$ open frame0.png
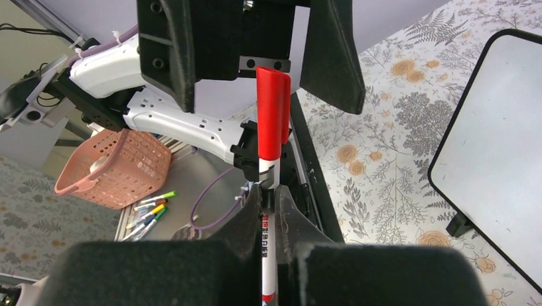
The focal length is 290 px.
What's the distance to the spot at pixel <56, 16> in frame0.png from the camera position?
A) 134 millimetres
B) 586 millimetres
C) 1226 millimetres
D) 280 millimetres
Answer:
B
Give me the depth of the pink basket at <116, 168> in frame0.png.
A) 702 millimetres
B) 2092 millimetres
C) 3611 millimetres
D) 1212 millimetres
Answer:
A
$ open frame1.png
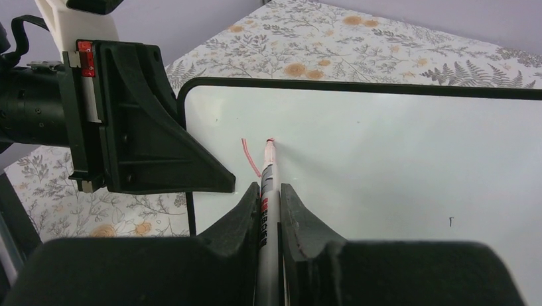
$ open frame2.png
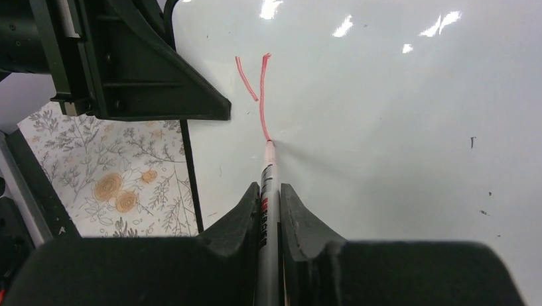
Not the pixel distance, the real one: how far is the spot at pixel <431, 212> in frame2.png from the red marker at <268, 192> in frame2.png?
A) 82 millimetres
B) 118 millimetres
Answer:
B
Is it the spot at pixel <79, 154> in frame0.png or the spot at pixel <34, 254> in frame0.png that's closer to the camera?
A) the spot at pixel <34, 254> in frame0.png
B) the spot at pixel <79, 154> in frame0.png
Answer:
B
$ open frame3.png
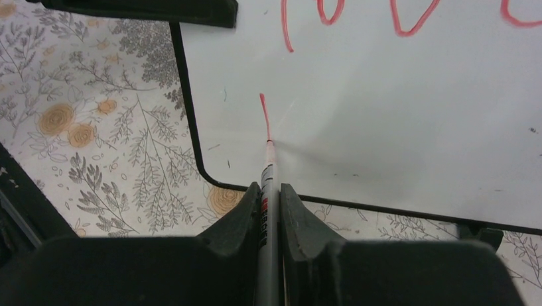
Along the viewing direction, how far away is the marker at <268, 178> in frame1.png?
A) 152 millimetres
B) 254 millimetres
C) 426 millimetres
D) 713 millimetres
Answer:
A
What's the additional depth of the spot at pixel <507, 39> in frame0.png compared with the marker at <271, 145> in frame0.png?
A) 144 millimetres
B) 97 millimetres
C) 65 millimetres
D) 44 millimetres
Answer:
A
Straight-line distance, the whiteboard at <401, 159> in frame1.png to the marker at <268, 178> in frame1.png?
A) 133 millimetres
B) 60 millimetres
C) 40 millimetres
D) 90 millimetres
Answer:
D
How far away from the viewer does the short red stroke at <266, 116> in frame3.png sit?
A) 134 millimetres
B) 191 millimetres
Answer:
B
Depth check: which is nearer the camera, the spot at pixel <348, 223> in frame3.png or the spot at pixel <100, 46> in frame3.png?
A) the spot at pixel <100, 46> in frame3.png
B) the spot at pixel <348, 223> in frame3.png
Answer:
B
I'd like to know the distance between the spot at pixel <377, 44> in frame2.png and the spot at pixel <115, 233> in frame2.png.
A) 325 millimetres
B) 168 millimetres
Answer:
A
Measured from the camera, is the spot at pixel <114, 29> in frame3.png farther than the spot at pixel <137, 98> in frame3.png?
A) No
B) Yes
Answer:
B
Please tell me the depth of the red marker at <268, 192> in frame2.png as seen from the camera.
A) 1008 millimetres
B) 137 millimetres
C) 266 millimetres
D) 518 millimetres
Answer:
B
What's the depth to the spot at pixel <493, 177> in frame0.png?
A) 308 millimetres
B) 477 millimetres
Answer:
A
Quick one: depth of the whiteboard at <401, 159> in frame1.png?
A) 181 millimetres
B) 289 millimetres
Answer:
A
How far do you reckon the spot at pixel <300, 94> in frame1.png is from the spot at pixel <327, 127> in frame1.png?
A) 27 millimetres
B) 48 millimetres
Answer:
A
